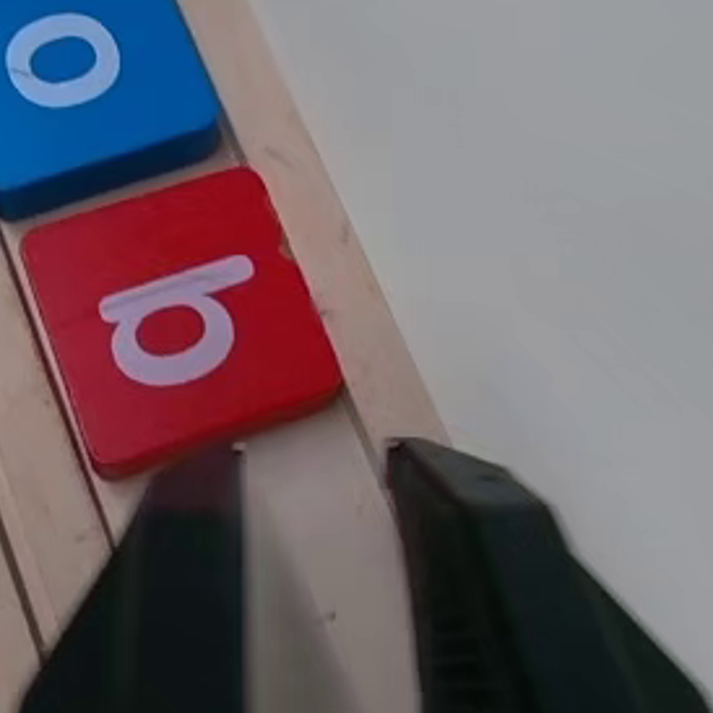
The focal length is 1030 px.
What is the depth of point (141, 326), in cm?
11.4
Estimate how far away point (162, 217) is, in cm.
11.8
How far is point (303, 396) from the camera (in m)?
0.11
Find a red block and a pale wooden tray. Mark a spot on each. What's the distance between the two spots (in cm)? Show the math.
Red block: pixel (183, 326), depth ~ 11.4 cm
Pale wooden tray: pixel (22, 521), depth ~ 11.3 cm
Difference in the image plane ~ 2.8 cm
Depth difference = 11.4 - 11.3 = 0.1 cm
Distance = sqrt(difference in the image plane**2 + depth difference**2) = sqrt(2.8**2 + 0.1**2) = 2.8 cm
